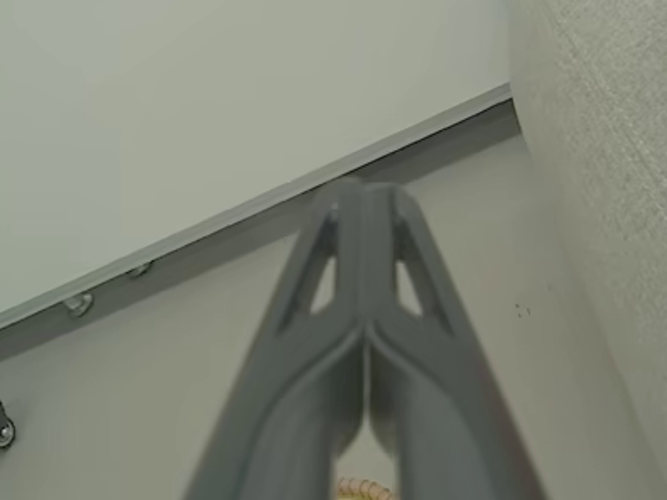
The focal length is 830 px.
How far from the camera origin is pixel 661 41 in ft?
1.190

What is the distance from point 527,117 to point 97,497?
0.605 metres

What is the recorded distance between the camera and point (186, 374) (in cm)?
92.9

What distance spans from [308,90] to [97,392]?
427 mm

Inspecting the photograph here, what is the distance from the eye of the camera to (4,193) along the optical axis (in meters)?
0.946

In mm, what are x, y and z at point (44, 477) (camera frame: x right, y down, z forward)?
(-309, 241, 924)

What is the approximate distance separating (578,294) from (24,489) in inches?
24.25

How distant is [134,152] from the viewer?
92.3 centimetres

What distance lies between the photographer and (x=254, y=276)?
39.12 inches

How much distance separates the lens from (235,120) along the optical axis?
35.62 inches

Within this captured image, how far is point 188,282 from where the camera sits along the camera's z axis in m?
1.052

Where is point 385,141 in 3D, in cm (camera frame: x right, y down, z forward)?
(6.0, -12.4, 93.0)

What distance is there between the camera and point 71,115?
0.889 m

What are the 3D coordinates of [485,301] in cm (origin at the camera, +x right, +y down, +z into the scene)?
(14.3, 4.7, 78.9)

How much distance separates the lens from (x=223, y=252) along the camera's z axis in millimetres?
1063
